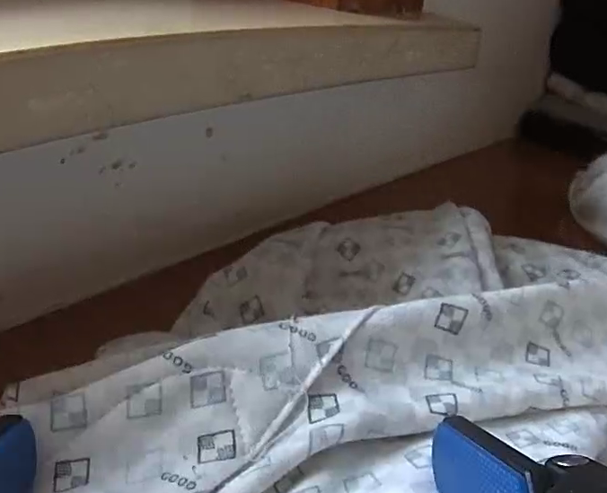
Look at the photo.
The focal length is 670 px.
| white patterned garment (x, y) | 400,367 |
